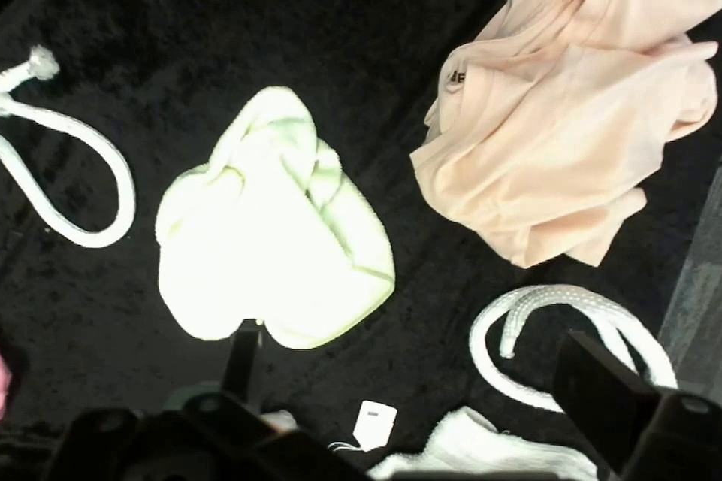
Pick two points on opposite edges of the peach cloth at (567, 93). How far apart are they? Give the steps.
Real span ≈ 15.4 cm
Opposite edges: (483, 29), (660, 164)
Apparent span = sqrt((660 - 483)^2 + (164 - 29)^2) = 223 px
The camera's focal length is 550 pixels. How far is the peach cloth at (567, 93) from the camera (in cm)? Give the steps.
Distance from the camera = focal length * real span / apparent span = 550 * 15.4 / 223 = 38.0 cm
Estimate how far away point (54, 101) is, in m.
0.456
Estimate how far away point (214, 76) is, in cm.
43.6
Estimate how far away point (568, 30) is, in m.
0.356
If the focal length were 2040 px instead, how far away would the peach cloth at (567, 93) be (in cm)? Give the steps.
Distance from the camera = focal length * real span / apparent span = 2040 * 15.4 / 223 = 140.9 cm
